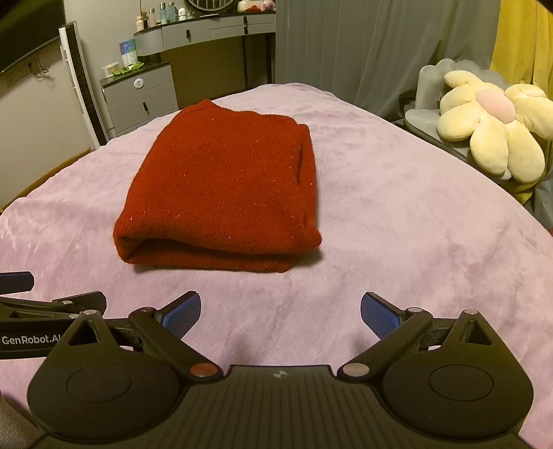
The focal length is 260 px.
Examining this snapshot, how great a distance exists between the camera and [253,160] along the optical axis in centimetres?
27.2

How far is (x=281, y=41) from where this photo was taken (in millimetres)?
1375

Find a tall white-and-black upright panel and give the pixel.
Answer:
(81,83)

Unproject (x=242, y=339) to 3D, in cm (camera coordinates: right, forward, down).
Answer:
(-3.5, 22.2, 9.7)

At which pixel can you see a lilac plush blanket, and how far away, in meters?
[397,214], 0.324 meters

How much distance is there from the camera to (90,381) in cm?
4.2

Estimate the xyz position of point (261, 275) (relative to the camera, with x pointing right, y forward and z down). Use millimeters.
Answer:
(-20, 266, 43)

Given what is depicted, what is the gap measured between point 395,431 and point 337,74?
5.057 ft

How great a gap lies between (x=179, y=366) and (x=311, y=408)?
35 mm

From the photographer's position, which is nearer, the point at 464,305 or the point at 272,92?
the point at 464,305

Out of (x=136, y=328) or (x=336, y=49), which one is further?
(x=336, y=49)

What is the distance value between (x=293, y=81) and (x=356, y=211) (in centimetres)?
153.5

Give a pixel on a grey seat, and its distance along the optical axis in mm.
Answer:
[428,83], 776 mm

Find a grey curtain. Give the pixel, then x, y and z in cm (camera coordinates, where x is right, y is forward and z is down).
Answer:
(363, 48), at (41.3, 101.5, -93.4)

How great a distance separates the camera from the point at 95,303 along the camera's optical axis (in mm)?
122

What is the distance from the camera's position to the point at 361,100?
47.85 inches

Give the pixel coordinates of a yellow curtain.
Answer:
[518,45]

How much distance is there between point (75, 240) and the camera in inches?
11.45

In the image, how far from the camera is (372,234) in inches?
11.88

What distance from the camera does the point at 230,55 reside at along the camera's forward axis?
162.1 centimetres

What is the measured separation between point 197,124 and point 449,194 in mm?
405

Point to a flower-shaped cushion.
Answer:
[494,124]
